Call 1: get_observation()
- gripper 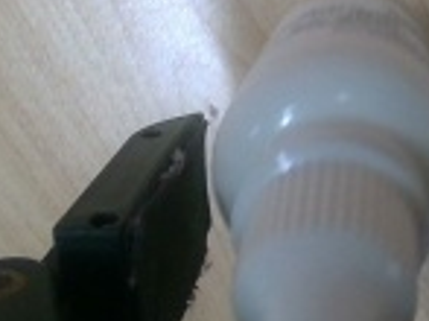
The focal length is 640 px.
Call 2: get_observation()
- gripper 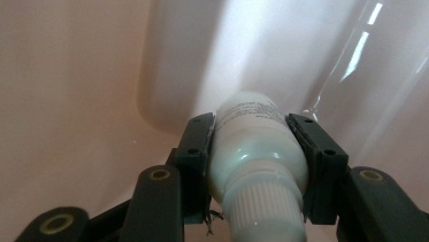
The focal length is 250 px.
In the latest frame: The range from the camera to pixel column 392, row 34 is 12 cm.
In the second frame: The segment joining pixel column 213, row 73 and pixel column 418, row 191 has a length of 16 cm.
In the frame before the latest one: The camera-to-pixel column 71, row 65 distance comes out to 13 cm.
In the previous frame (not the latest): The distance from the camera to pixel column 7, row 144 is 14 cm.
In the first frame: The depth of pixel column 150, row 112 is 13 cm.
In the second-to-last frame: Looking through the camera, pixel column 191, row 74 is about 13 cm away.
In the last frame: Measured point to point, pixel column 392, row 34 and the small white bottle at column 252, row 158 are 11 cm apart.
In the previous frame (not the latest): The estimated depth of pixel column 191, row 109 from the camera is 13 cm.
